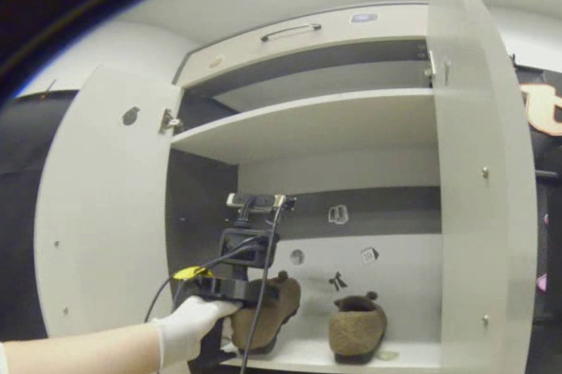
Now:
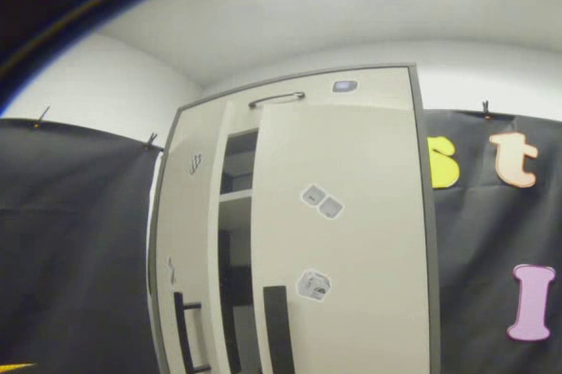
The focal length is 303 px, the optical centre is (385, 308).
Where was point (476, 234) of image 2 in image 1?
hidden
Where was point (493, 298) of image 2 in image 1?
hidden
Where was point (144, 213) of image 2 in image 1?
hidden
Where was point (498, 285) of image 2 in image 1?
hidden
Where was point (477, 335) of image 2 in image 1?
hidden
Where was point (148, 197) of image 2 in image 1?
hidden
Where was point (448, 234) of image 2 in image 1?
hidden
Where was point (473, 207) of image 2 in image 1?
hidden
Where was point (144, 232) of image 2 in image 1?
hidden
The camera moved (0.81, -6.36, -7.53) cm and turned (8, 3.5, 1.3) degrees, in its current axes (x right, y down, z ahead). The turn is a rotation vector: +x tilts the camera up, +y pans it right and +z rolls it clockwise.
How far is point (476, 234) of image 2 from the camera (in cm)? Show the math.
Match in image 1: hidden, so can't triangulate
Estimated depth: about 100.1 cm
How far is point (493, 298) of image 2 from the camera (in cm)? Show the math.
Match in image 1: hidden, so can't triangulate
Estimated depth: about 101.8 cm
